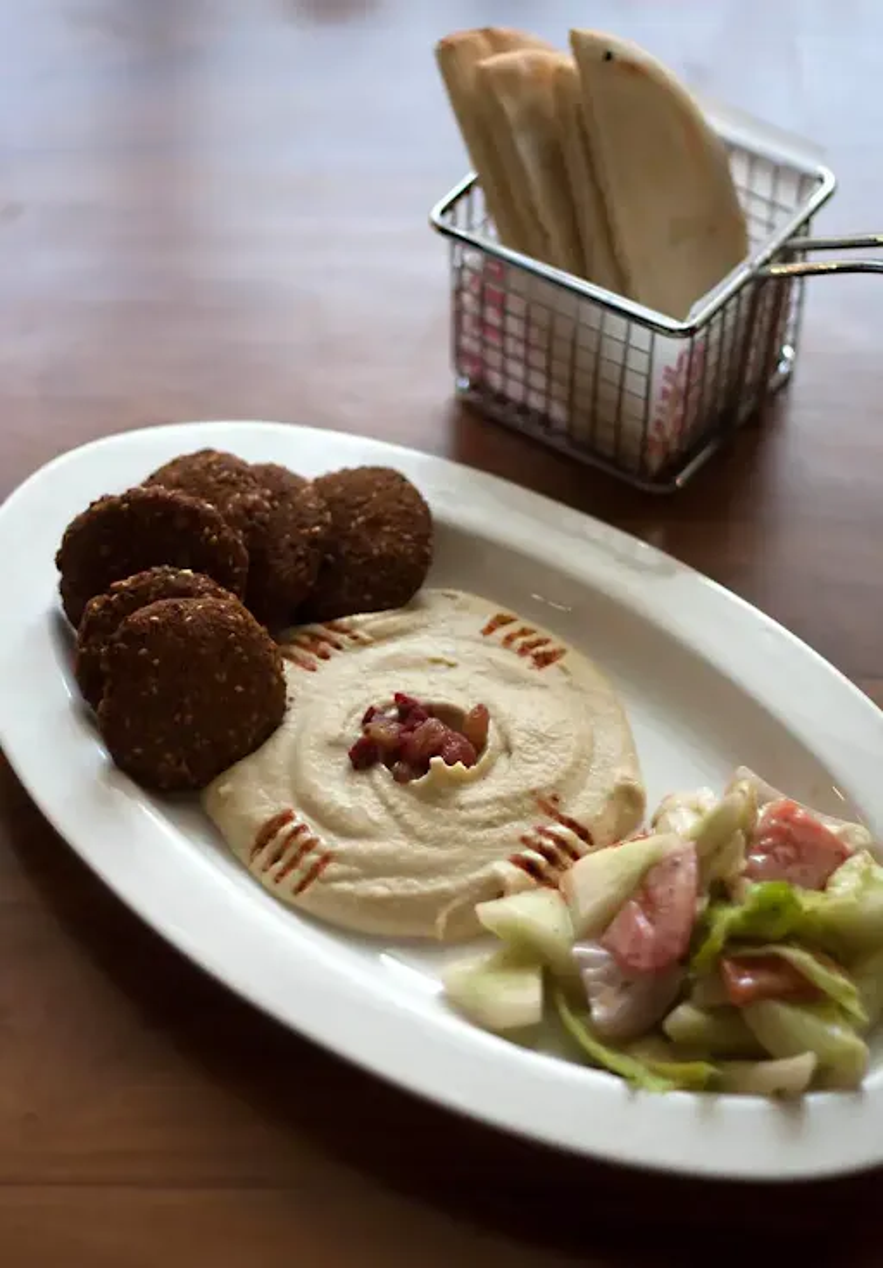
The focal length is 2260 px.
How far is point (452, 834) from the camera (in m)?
0.697
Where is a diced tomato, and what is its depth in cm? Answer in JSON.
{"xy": [657, 916], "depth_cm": 65.0}
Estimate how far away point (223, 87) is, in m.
1.051
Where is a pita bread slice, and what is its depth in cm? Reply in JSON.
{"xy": [657, 176], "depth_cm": 78.5}
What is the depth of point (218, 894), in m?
0.675
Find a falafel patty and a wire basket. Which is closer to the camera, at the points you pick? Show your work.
Falafel patty: pixel (188, 692), depth ≈ 70.0 cm
Wire basket: pixel (628, 345), depth ≈ 79.1 cm
Compare the depths: 70.0 < 79.1
Answer: falafel patty
